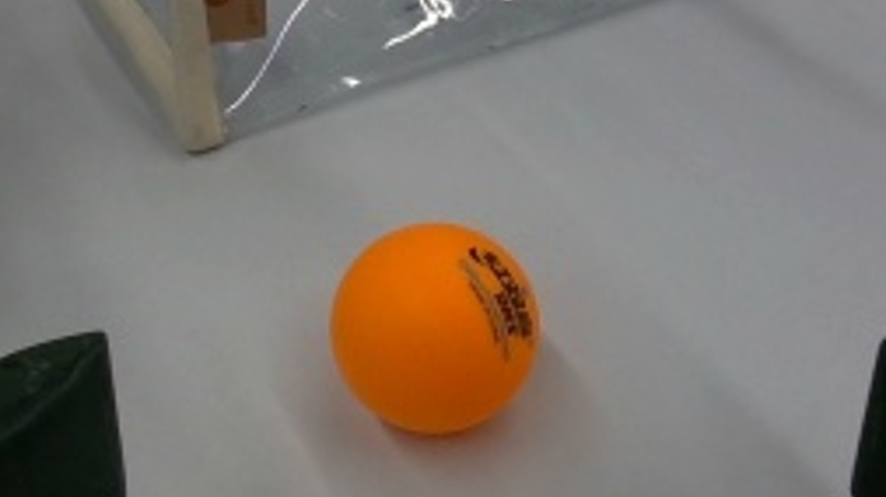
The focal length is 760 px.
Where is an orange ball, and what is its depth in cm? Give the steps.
Position in the image: (435, 323)
Opposite edges: (330, 329), (537, 329)
Span in the image = 537 - 330 = 207 px
Physical span ≈ 3.8 cm
Depth = focal length * physical span / span in the image = 760 * 3.8 / 207 = 14.0 cm
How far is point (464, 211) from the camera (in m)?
0.195
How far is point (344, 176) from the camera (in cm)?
20.2
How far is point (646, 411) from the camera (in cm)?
15.9
